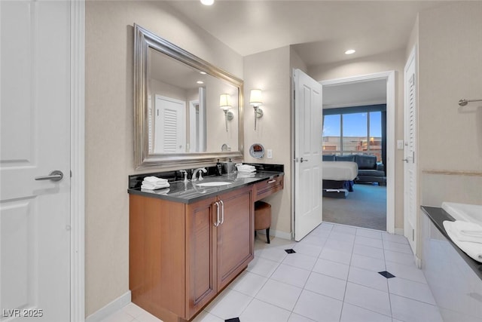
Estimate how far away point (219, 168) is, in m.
2.63
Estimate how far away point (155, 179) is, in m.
1.69
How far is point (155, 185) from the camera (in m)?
1.66
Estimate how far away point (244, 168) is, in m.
2.71
